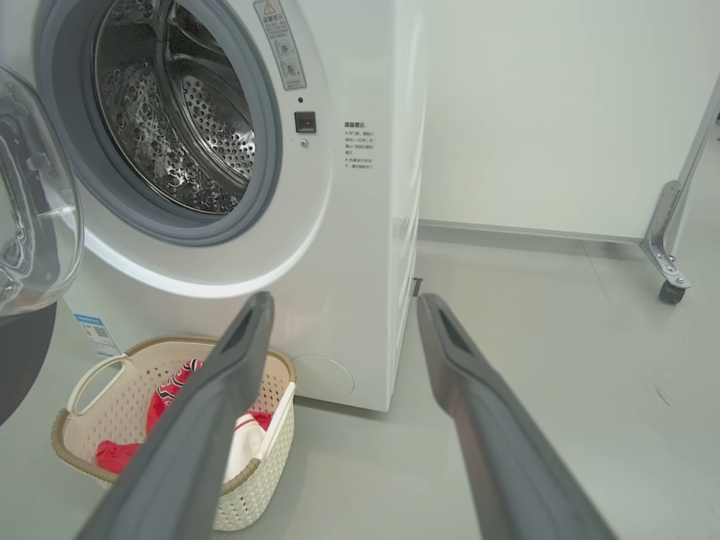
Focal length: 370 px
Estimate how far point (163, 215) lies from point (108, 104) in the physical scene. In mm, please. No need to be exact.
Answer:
158 millimetres
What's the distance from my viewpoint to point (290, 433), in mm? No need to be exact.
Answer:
459 millimetres
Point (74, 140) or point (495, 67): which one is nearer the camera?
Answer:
point (74, 140)
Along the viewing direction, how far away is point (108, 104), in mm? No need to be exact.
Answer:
474 millimetres
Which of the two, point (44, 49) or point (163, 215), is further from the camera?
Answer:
point (163, 215)
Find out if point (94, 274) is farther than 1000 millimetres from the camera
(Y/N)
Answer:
N
